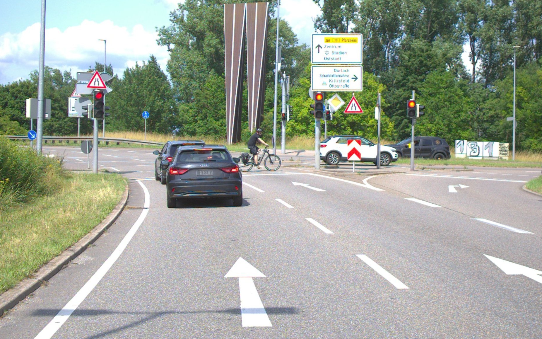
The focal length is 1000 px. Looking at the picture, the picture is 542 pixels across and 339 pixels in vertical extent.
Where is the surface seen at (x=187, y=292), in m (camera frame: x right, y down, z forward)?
(-0.85, 1.24, 10.20)

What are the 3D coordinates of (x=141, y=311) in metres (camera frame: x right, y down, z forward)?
(-1.16, 1.26, 8.97)

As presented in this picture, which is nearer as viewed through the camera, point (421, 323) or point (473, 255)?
point (421, 323)

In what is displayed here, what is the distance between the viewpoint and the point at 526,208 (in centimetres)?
2280

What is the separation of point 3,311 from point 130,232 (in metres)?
8.08

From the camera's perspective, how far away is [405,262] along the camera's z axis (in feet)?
41.3

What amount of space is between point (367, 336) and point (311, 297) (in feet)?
6.41

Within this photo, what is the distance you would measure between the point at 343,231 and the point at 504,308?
7.39 m

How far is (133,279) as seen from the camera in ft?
36.2

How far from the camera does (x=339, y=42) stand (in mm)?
43267

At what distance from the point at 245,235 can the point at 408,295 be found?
6463mm

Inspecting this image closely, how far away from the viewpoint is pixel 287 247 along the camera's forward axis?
46.7 ft

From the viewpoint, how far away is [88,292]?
1012cm

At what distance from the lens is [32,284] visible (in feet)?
32.9

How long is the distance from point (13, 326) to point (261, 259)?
515cm

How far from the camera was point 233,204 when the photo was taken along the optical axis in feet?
75.6

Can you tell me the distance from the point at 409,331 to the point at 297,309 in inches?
52.8

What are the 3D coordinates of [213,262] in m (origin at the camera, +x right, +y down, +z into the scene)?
(-0.72, 1.16, 12.62)

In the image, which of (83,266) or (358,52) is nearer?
(83,266)

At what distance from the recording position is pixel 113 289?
10405 mm

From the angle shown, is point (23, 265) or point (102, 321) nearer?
point (102, 321)

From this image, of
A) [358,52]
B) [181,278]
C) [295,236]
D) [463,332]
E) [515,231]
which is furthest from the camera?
[358,52]

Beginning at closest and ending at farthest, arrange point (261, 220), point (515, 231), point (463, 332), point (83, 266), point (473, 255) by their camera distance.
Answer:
1. point (463, 332)
2. point (83, 266)
3. point (473, 255)
4. point (515, 231)
5. point (261, 220)
